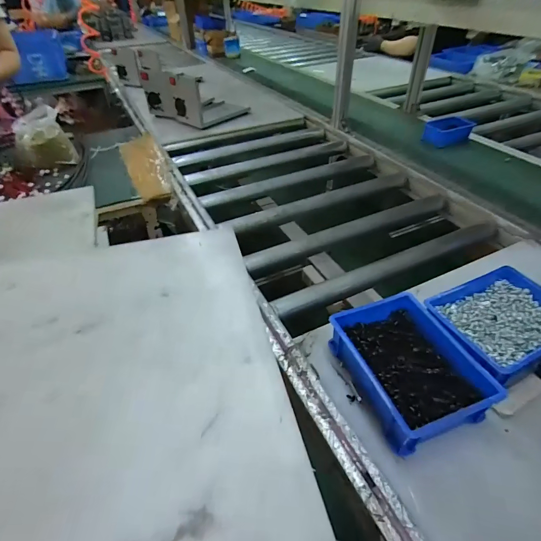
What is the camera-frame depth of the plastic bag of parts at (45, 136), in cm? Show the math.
Edges: (15, 151), (77, 151)
Physical span parallel to the image plane: about 19.0 cm
Span in pixels = 77 - 15 = 62 px
Focal length: about 350 px
Distance from the camera = focal length * physical span / span in pixels = 350 * 19.0 / 62 = 107.3 cm
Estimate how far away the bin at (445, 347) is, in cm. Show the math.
Edges: (377, 301), (457, 427)
Physical span parallel to the image plane: about 21.1 cm
Span in pixels = sqrt((457 - 377)^2 + (427 - 301)^2) = 149 px
Distance from the camera = focal length * physical span / span in pixels = 350 * 21.1 / 149 = 49.6 cm
